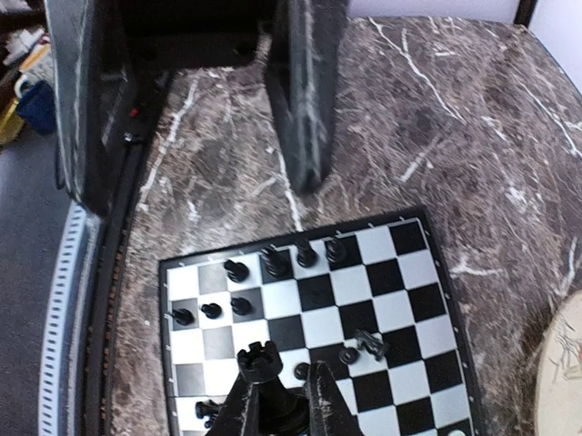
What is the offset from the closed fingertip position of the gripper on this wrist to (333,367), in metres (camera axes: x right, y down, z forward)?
(0.042, 0.072, 0.144)

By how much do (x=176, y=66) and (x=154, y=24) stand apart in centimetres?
2.2

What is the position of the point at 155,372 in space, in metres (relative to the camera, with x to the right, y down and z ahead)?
(-0.128, 0.156, 0.272)

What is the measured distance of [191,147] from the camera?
0.39m

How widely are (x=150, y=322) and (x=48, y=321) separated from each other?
0.17m

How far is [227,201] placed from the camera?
34.7cm

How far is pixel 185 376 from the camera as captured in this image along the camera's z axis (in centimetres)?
25.2

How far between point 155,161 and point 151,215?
0.09 m

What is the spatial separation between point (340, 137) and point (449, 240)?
0.17m

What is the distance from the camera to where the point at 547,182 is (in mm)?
284

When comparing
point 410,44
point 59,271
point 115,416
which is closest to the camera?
point 115,416

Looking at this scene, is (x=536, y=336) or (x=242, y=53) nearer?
(x=242, y=53)

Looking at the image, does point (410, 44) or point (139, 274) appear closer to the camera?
point (139, 274)

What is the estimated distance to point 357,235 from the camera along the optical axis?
0.934 feet

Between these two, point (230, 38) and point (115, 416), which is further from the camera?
point (115, 416)

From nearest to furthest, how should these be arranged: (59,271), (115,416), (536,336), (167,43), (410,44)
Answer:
(167,43) < (536,336) < (115,416) < (59,271) < (410,44)

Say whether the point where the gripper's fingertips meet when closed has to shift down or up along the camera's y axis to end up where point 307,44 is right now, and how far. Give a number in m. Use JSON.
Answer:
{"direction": "up", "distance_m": 0.093}

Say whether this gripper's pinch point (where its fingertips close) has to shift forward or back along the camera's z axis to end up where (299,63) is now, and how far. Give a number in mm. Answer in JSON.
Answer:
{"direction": "back", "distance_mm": 27}

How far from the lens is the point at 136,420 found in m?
0.25

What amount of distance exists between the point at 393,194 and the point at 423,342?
0.15 meters

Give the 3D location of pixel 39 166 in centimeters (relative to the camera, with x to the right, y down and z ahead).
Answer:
(-45.2, -9.7, 45.4)

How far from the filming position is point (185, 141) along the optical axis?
1.318 ft

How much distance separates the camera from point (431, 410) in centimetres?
20.5

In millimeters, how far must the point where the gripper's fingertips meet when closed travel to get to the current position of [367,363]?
171

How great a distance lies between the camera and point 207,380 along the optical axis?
9.77 inches

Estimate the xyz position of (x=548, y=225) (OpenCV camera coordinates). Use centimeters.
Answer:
(30.1, 0.8, 26.3)

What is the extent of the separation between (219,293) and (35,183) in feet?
1.41
